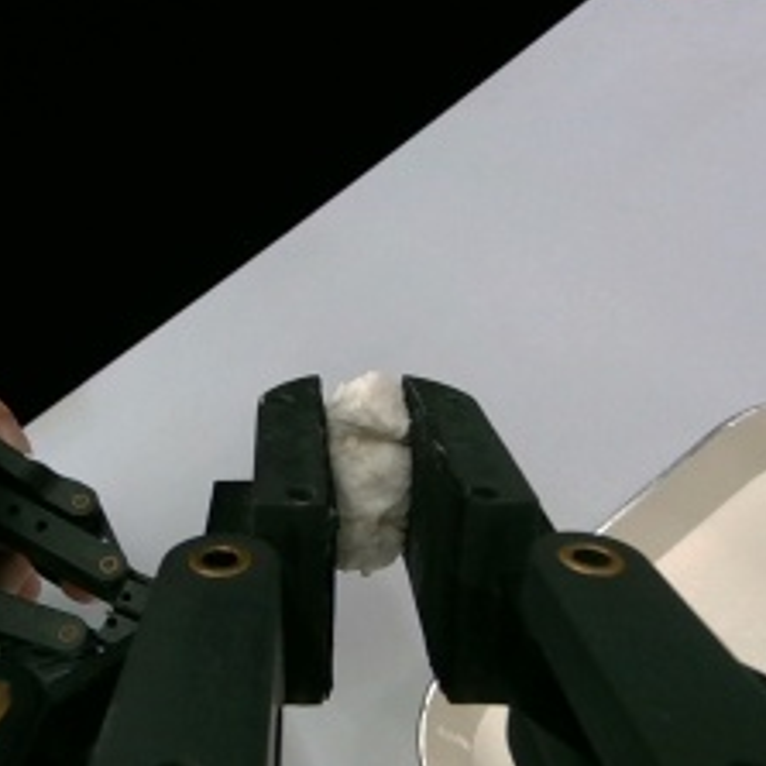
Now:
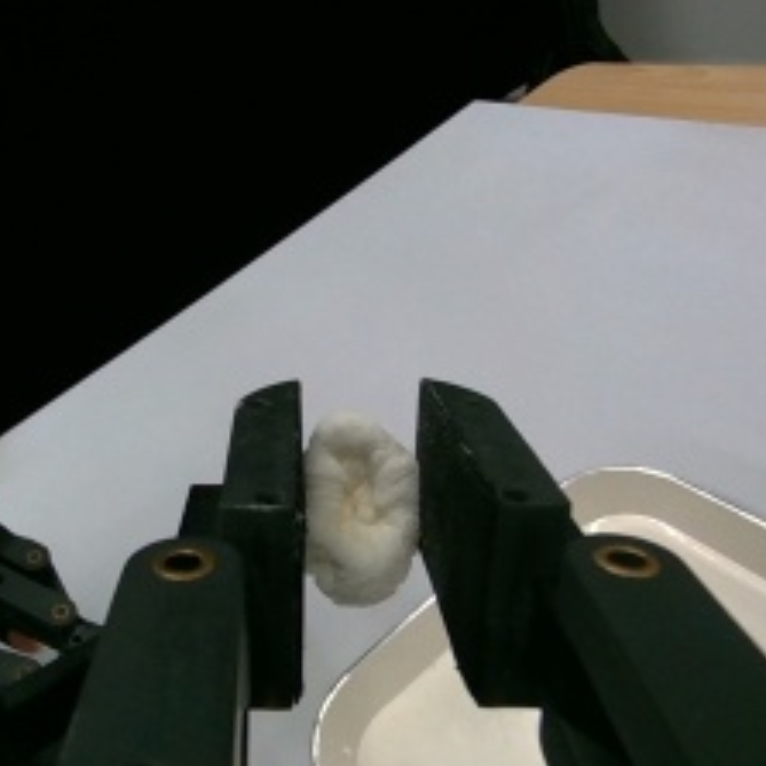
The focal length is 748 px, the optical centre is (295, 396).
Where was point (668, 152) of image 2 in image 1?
out of view
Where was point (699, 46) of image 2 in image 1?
out of view
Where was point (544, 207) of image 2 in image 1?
[690, 99]
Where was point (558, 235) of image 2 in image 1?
[709, 128]
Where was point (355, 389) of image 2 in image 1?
[461, 319]
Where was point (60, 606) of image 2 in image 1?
[108, 558]
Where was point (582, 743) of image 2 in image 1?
on the gripper
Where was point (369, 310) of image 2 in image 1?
[476, 231]
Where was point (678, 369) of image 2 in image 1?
out of view
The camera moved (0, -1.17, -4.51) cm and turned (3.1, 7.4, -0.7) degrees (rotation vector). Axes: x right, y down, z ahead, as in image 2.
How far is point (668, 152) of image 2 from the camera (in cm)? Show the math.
Match in image 1: out of view, so can't triangulate
Depth ≈ 42.1 cm
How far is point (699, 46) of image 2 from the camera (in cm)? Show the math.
Match in image 1: out of view, so can't triangulate
Depth ≈ 87.8 cm
